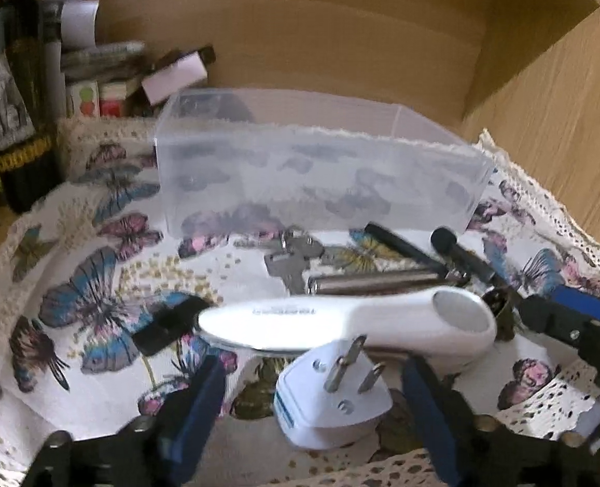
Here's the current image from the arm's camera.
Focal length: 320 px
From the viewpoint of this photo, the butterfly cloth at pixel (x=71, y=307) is 14.6 cm away.
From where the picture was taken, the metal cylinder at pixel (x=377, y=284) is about 18.7 cm away.
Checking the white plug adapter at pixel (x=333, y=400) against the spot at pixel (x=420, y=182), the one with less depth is the white plug adapter at pixel (x=333, y=400).
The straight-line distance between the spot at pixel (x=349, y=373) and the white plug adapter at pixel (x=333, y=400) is 1.3 cm.
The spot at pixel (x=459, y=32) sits 39.4 cm from the camera.
